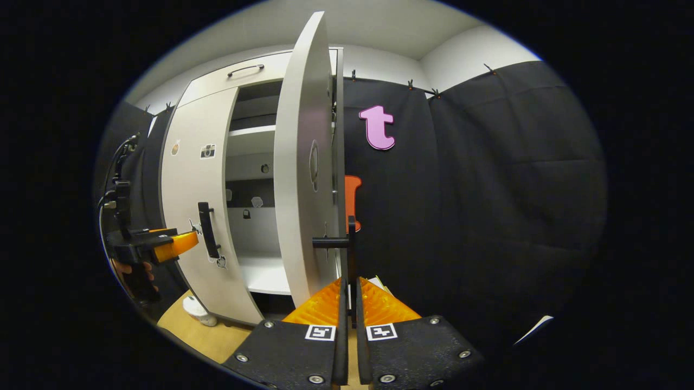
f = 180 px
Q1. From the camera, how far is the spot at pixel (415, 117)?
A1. 42.9 centimeters

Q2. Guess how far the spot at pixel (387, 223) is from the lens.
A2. 43.2 centimeters

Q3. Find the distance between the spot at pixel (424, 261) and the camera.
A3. 46.3 centimeters

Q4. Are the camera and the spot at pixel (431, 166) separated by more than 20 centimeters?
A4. Yes

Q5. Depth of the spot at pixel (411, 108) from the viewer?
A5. 42.4 centimeters

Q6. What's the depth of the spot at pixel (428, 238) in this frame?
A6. 46.0 centimeters

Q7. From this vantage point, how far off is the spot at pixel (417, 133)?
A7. 43.3 centimeters

